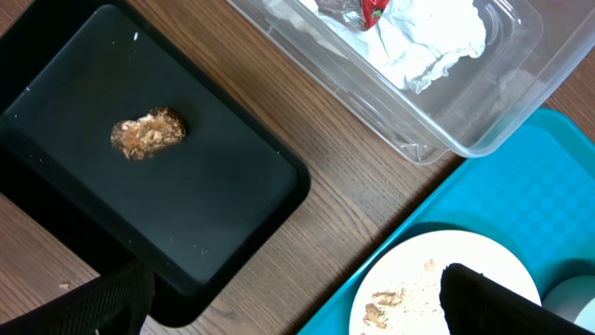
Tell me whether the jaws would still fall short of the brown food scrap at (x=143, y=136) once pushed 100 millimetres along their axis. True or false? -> True.
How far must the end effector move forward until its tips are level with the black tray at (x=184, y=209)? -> About 18 centimetres.
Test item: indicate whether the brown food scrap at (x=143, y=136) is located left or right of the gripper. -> From what I can see, left.
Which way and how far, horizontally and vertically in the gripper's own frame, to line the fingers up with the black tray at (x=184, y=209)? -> The in-plane displacement from the gripper axis to the black tray at (x=184, y=209) amounts to 11 centimetres left and 9 centimetres down.
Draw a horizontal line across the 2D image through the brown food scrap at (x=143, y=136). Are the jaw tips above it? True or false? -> False.
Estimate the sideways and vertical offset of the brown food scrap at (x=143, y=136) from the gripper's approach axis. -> Move the gripper 14 centimetres left and 2 centimetres down.
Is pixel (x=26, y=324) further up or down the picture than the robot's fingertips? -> Pixel (x=26, y=324) is further down in the picture.
